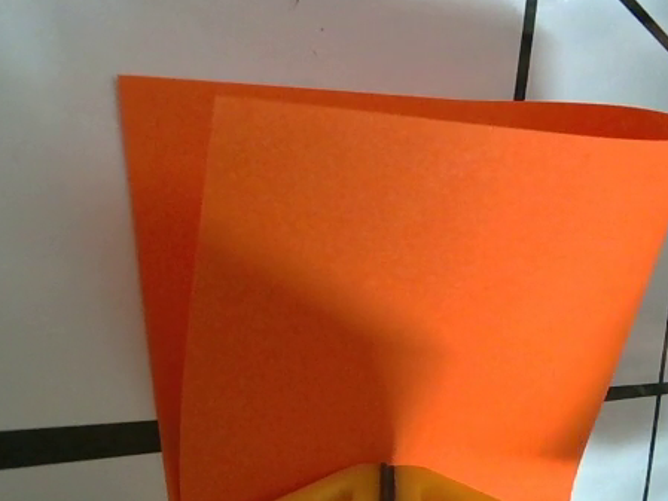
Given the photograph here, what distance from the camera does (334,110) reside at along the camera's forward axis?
7.1 cm

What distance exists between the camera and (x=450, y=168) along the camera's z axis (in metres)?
0.081

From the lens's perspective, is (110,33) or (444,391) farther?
(444,391)

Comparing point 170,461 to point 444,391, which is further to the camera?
point 444,391

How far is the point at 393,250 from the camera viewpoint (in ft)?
0.266

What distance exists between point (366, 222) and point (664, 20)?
135mm

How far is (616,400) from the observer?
156mm

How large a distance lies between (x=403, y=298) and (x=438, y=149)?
0.022 meters

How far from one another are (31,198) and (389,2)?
5.9 cm

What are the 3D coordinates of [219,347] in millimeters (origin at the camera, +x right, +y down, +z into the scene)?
(-14, 12, 74)

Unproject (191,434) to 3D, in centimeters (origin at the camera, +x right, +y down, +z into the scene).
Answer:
(-1.8, 2.3, 7.4)

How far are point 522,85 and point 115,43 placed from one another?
80 millimetres

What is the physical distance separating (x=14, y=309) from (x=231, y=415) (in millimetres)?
29

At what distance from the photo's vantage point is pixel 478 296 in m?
0.092

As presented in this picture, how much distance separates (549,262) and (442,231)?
25 millimetres

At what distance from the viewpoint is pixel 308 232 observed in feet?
0.244

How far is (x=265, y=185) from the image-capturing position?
70 mm

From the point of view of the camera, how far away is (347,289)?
0.080 metres

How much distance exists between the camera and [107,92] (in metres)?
0.066

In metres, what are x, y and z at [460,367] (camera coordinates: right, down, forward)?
(0.021, 0.019, 0.095)
